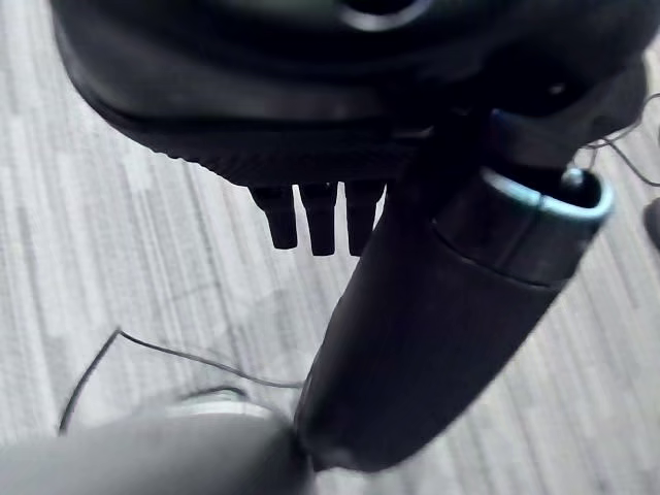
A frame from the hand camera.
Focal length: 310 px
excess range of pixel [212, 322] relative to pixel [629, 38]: 0.582 meters
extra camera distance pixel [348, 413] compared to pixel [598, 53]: 0.030 meters
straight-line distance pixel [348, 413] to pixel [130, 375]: 0.677 meters
